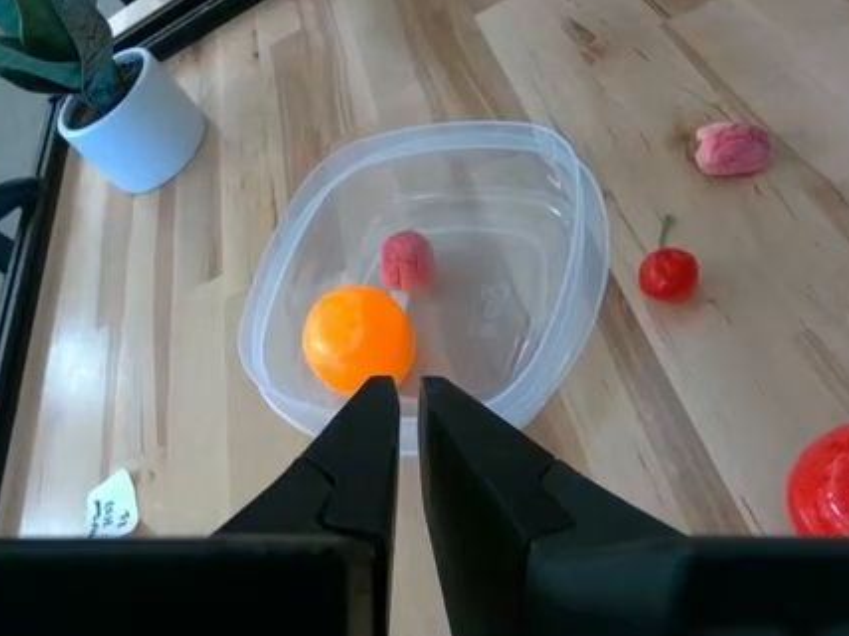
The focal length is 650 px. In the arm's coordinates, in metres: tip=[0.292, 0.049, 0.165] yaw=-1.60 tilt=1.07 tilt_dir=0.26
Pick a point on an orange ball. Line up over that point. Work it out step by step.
Orange ball: at (358, 336)
Going straight down, the gripper lands at: (609, 605)
Error right in the image ≈ -0.077 m
Error up in the image ≈ 0.114 m
Image right, in the arm's axes = (cos(yaw), sin(yaw)) = (cos(-1.60), sin(-1.60)) = (-0.029, -1.000)
Image up, in the arm's axes = (-sin(yaw), cos(yaw)) = (1.000, -0.029)
Move = error right · image right + error up · image up = -0.077 · (-0.029, -1.000) + 0.114 · (1.000, -0.029) = (0.116, 0.074) m
Target = tip + move = (0.292, 0.049) + (0.116, 0.074) = (0.408, 0.123) m
Distance to move = √(0.116² + 0.074²) = 0.138 m
Already lined up (within 0.02 m)? 0.138 ≥ 0.02, so no
